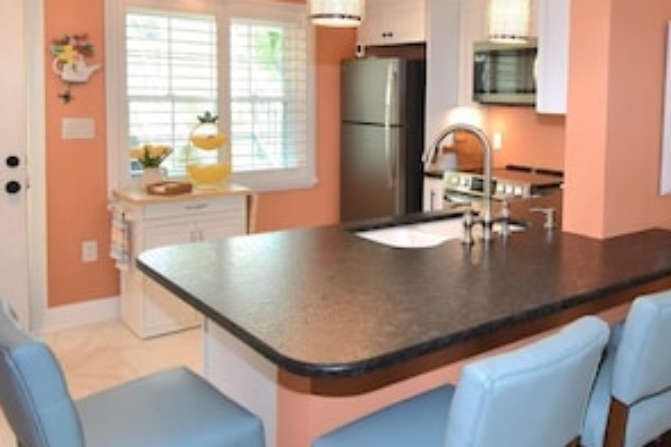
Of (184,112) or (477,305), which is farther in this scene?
(184,112)

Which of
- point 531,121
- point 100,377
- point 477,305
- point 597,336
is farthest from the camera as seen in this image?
point 531,121

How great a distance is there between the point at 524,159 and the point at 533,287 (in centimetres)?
282

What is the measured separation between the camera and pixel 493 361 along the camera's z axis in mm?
1199

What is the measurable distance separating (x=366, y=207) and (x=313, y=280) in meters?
2.92

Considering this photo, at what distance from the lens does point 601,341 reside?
1.33m

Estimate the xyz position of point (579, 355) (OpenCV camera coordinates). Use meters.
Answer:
(0.49, 0.26, 1.29)

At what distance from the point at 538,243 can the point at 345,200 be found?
2810 millimetres

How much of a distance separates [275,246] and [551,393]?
1177 mm

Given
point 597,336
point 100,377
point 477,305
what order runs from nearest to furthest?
point 597,336, point 477,305, point 100,377

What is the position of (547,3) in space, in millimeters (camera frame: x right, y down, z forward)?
(885, -914, 2536)

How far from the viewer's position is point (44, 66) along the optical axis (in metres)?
4.02

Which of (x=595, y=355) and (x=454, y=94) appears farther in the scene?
(x=454, y=94)

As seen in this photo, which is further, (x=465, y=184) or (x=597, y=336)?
(x=465, y=184)

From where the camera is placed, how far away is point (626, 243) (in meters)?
2.32

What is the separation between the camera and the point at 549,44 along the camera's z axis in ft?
8.46

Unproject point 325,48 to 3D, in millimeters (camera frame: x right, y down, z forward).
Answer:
(-62, -1347, 4952)

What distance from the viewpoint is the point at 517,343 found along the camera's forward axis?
2.26 metres

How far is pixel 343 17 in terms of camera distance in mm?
1739

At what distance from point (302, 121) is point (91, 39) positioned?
152 cm

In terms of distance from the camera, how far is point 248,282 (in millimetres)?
1859

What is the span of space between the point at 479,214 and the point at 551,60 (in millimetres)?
724

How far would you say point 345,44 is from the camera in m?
5.06
